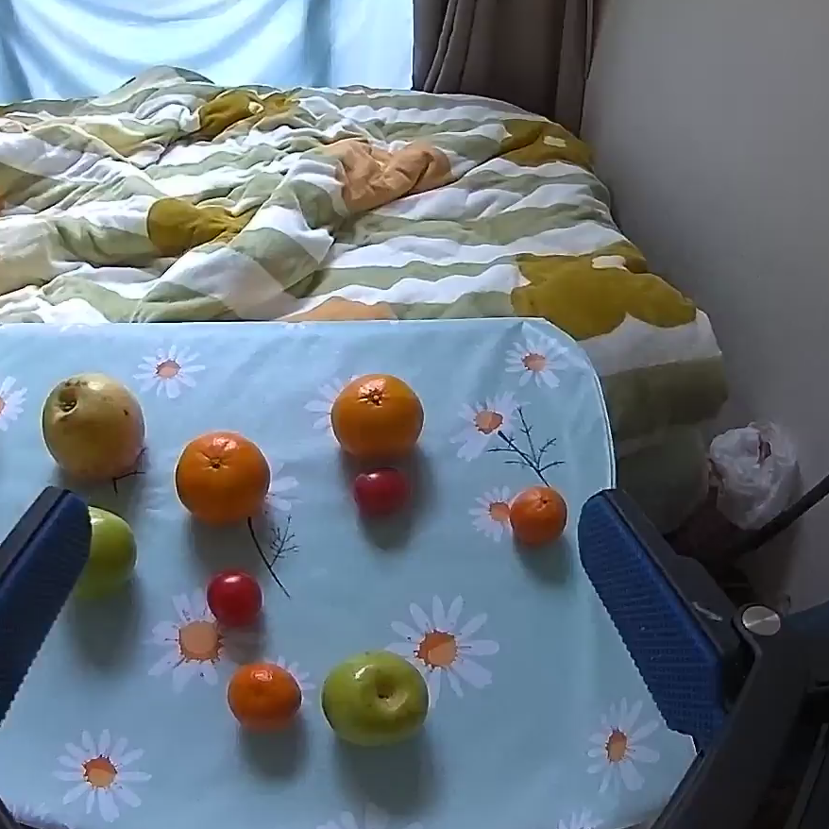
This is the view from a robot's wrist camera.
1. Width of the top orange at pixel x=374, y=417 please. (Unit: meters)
0.058
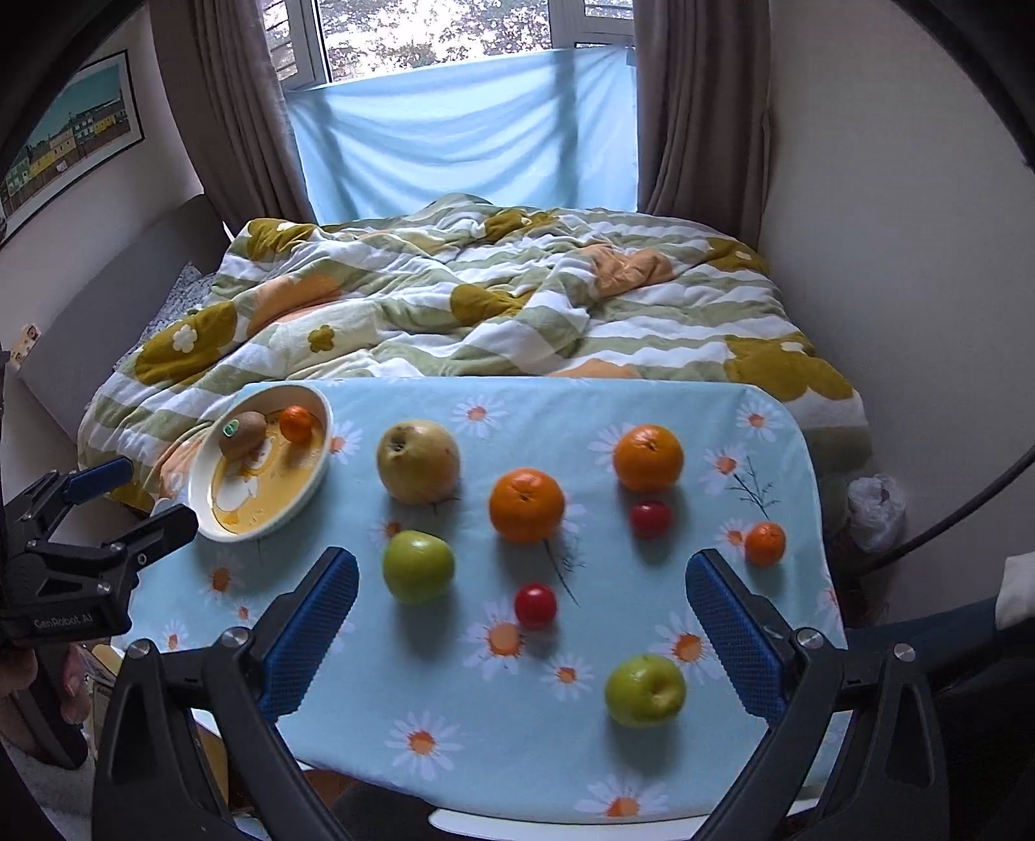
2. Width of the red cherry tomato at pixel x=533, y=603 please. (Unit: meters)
0.029
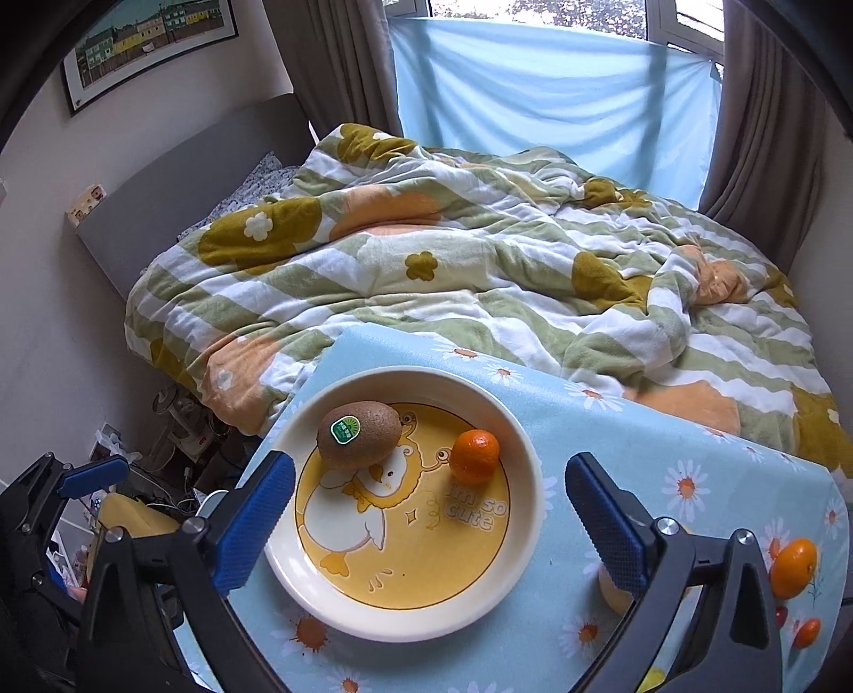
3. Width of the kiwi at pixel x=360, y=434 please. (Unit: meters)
0.063
